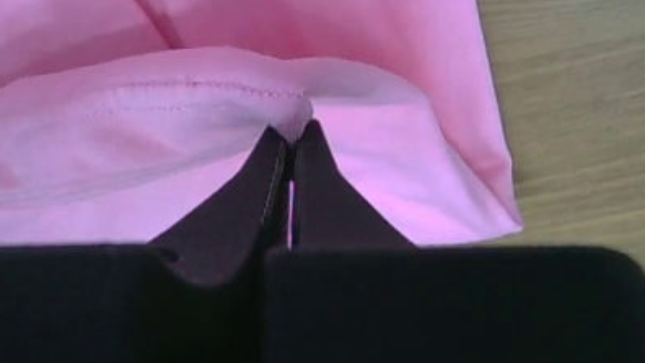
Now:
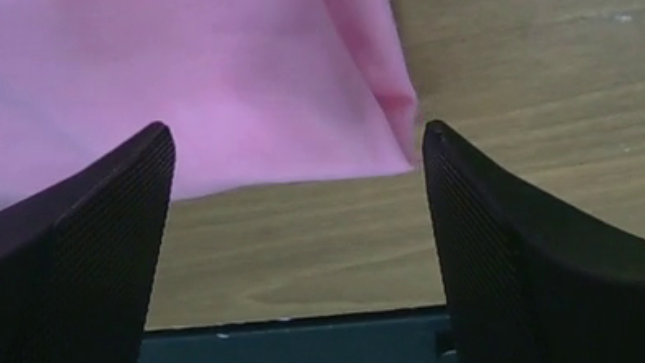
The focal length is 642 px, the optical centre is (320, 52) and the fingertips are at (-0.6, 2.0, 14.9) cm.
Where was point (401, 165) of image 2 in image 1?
[509, 225]
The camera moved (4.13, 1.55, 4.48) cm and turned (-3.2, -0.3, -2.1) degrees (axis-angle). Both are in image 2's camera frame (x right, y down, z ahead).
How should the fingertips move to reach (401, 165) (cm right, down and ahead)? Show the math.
Same point in image 1: (509, 225)
Lens distortion: small
Without the rotation = (509, 225) rotated by (3.2, 0.3, 2.1) degrees = (504, 194)
Shift in x = 504 - 401 = 103 px
Pixels from centre = 504 - 320 = 184 px
Depth = (focal length × move right - pixels from centre × move ahead) / shift = (642 × 4.13 - 184 × 4.48) / 103 = (2651.46 - 824.32) / 103 = 1827.14 / 103 = 17.7 cm
Right of the camera = (x - centre x) × depth / focal length = (401 - 320) × 17.7 / 642 = 2.2 cm
Down from the camera = (y - centre y) × depth / focal length = (165 - 52) × 17.7 / 642 = 3.1 cm
From the fingertips = (right, down, depth) - fingertips = (2.2, 3.1, 17.7) - (-0.6, 2.0, 14.9) = (2.8, 1.1, 2.8) cm
Between the fingers? no
